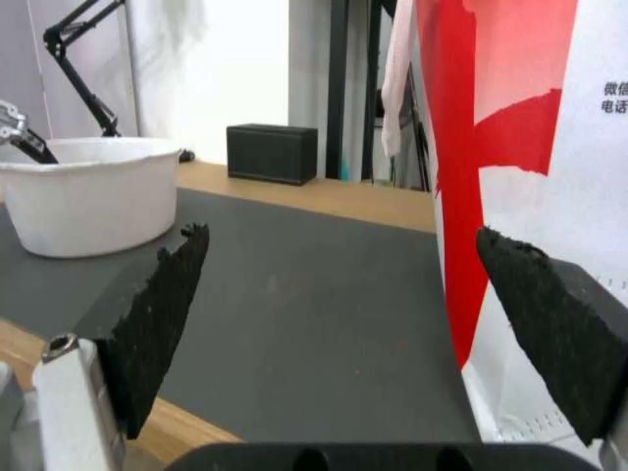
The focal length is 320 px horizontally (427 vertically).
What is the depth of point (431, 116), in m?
0.24
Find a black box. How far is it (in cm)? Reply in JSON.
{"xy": [262, 152], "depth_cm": 77.0}
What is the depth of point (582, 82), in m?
0.15
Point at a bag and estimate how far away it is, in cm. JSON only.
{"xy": [526, 77], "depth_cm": 16.7}
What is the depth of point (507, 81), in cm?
17.5
